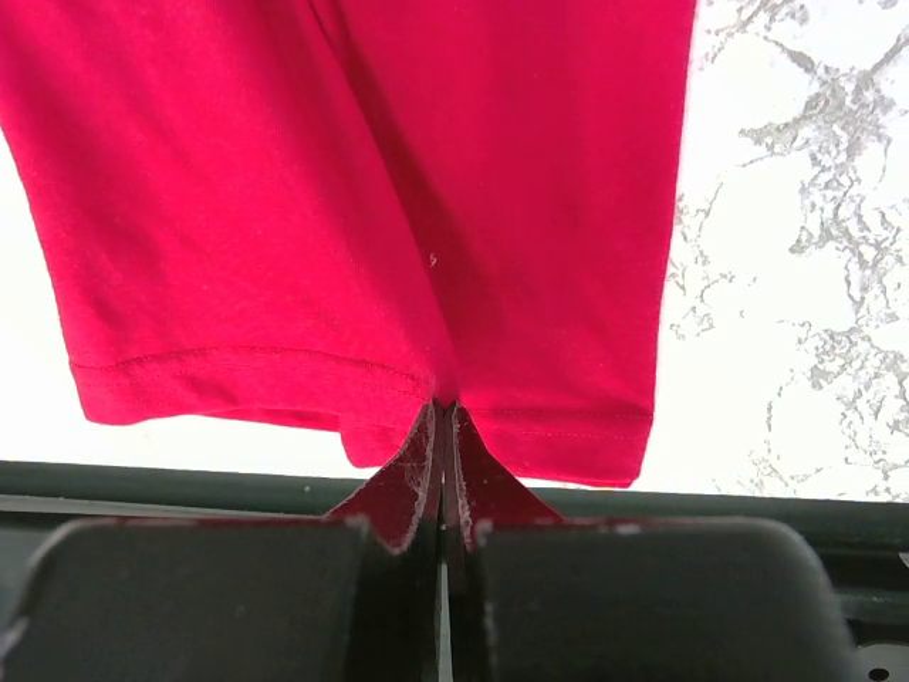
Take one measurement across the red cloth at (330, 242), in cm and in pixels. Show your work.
Physical size ≈ 19.3 cm
Edge pixels: (41, 242), (668, 242)
Size in the image = 668 - 41 = 627 px
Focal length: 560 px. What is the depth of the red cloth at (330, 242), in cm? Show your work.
Distance = focal length * physical size / size in the image = 560 * 19.3 / 627 = 17.2 cm
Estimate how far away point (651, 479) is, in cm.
18.4
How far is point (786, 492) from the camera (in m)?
0.178
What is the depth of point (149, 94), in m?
0.158
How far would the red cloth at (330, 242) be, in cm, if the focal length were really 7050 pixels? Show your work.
Distance = focal length * physical size / size in the image = 7050 * 19.3 / 627 = 217.0 cm
